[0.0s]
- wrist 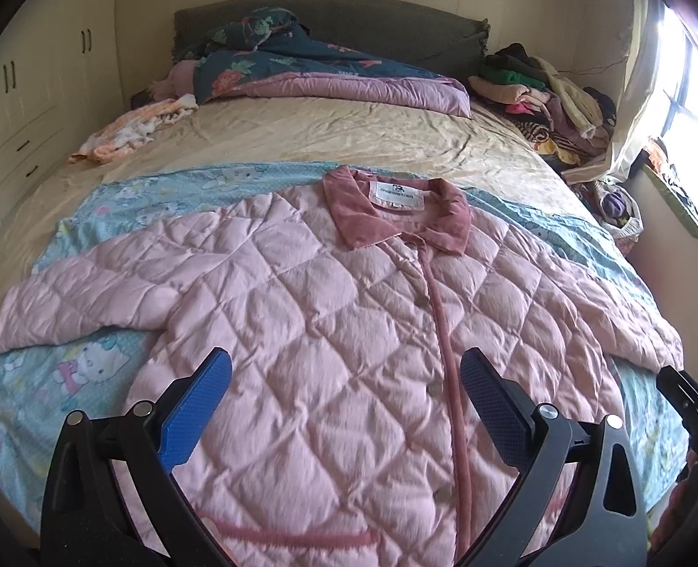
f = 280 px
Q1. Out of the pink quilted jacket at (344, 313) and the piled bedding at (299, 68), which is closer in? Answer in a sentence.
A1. It looks like the pink quilted jacket is nearer.

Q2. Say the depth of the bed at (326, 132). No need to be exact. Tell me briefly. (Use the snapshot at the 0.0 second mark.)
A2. Approximately 67 centimeters.

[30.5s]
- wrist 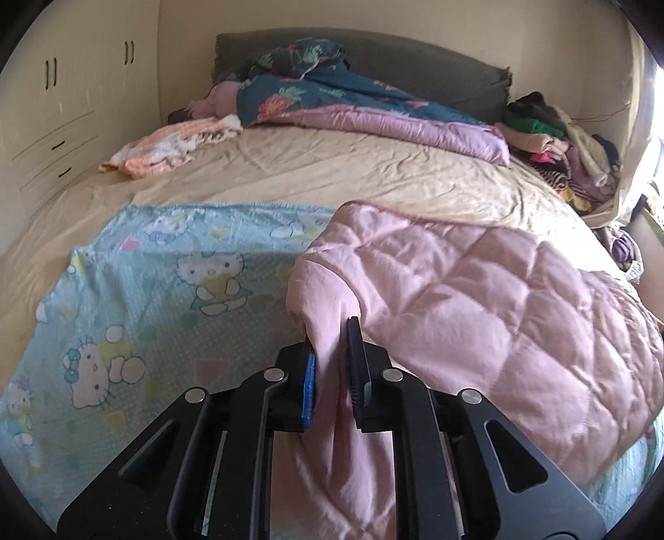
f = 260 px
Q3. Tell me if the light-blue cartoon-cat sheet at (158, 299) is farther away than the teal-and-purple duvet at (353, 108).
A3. Nope.

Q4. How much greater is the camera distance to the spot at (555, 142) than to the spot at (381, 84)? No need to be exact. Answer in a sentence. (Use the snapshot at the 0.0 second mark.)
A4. The spot at (555, 142) is farther by 24 centimeters.

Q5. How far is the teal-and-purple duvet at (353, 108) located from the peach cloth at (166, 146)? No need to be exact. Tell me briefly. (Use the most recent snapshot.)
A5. About 68 centimeters apart.

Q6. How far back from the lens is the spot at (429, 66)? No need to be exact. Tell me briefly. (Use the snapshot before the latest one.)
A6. Close to 135 centimeters.

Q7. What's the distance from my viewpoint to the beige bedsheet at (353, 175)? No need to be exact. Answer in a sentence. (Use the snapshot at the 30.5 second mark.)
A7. It's roughly 56 centimeters from the lens.

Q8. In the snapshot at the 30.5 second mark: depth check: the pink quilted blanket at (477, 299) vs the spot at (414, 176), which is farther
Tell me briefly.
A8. The spot at (414, 176), I'd say.

